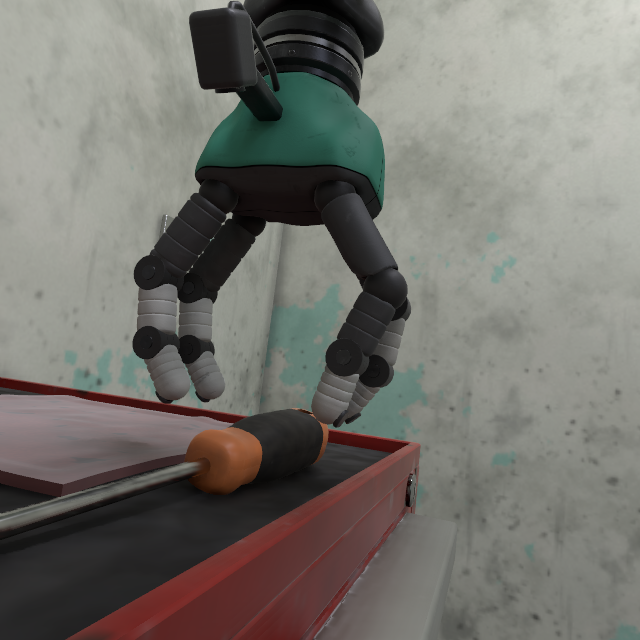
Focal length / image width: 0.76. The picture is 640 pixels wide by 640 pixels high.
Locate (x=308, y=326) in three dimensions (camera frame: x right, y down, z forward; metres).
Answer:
(-0.027, 0.015, 1.141)

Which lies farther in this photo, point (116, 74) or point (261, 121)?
point (116, 74)

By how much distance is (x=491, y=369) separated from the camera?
39.22 inches

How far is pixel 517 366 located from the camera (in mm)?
981

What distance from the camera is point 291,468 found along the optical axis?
0.239 meters

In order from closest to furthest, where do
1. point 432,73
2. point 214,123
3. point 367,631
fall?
point 367,631 → point 214,123 → point 432,73

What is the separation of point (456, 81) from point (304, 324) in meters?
0.653

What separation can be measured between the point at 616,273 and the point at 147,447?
0.969 meters

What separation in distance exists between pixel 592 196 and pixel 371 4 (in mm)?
896

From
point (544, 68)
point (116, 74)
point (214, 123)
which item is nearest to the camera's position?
point (116, 74)

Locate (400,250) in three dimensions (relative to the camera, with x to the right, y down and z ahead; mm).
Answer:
(180, -156, 1096)

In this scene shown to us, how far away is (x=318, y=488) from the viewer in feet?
0.756

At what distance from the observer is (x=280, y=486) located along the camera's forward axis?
0.225 m

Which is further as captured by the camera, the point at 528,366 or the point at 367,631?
the point at 528,366

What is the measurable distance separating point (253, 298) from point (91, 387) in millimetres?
471

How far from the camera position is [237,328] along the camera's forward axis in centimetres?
102.7

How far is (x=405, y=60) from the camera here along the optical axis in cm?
116.0

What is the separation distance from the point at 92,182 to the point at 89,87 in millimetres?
118

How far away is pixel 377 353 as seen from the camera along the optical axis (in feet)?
0.784

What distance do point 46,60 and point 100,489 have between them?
0.601 m

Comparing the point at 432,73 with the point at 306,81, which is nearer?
the point at 306,81

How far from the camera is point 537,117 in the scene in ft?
3.413

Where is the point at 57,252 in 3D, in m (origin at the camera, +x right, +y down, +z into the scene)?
(-0.321, -0.083, 0.598)
